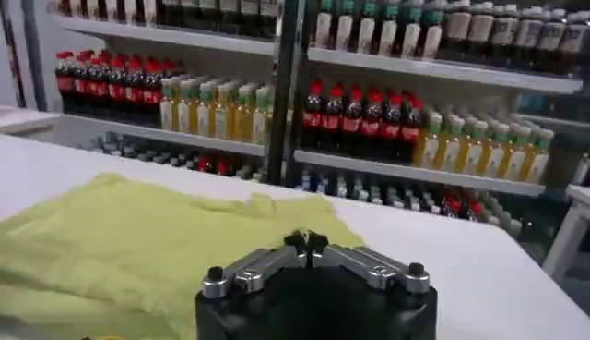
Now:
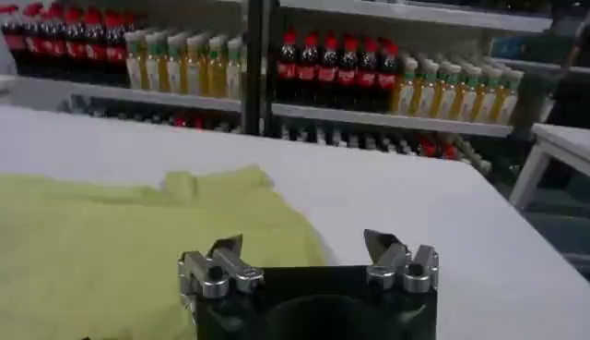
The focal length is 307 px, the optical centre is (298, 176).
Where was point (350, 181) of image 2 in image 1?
[374, 239]
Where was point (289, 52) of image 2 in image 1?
[314, 102]
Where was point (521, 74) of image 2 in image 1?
[551, 133]
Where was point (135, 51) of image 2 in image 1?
[170, 95]
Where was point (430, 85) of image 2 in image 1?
[456, 140]
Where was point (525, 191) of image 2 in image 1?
[563, 257]
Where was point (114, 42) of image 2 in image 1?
[152, 86]
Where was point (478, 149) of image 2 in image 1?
[507, 206]
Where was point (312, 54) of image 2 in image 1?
[337, 104]
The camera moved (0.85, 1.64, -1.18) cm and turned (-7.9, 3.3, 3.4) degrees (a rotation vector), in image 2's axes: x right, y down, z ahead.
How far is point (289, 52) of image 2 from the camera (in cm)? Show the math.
Match in image 1: (314, 102)
Lens distortion: small
Corrected for the turn = (314, 102) rotated by (7.9, -3.3, -3.4) degrees = (291, 55)
Shift in y = 55 - 52 = 3 px, too small to triangulate
Depth by eye ≈ 106.0 cm
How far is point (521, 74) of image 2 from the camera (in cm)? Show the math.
Match in image 1: (551, 133)
Lens distortion: small
Corrected for the turn = (551, 133) rotated by (7.9, -3.3, -3.4) degrees = (526, 77)
Shift in x = 526 - 521 = 5 px, too small to triangulate
Depth by eye ≈ 105.0 cm
